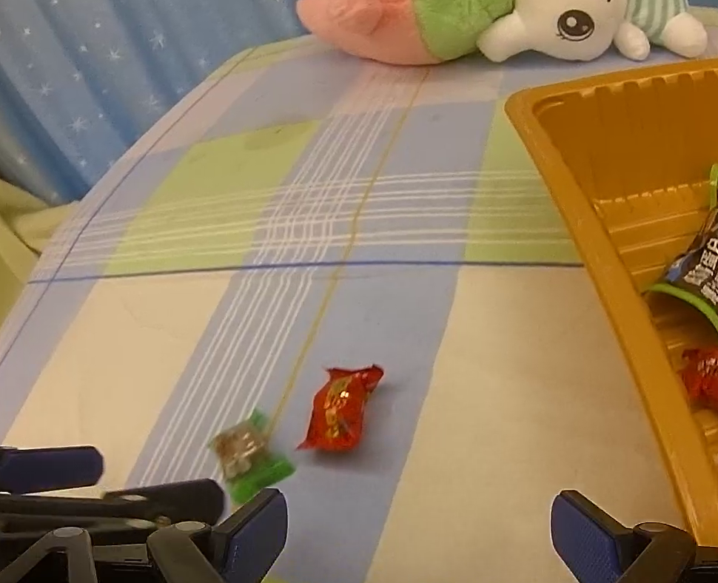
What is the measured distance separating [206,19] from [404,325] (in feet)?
2.334

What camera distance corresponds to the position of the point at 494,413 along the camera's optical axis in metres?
0.221

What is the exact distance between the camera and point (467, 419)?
8.79 inches

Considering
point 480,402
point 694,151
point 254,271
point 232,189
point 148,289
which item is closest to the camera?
point 480,402

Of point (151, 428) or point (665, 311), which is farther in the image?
point (151, 428)

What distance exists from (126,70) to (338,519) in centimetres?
90.4

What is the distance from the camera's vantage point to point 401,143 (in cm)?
39.1

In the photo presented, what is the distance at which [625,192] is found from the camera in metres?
0.273

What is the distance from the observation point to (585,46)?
1.272ft

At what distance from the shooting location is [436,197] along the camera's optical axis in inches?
13.11

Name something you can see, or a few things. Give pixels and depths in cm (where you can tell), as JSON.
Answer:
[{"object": "green-ended clear-wrapped candy", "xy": [249, 449]}, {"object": "orange tray", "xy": [576, 202], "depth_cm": 19.5}, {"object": "red-wrapped candy", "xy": [341, 408], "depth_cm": 22.6}]

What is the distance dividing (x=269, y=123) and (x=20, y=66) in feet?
2.724

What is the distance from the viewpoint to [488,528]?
0.616 ft

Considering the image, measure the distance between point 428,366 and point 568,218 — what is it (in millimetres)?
96

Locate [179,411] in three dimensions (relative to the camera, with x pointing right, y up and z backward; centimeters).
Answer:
(-9.8, -6.2, -28.5)

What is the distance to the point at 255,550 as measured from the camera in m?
0.106

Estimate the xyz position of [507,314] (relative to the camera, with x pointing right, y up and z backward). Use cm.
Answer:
(6.9, -1.0, -25.4)

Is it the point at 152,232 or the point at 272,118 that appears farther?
the point at 272,118
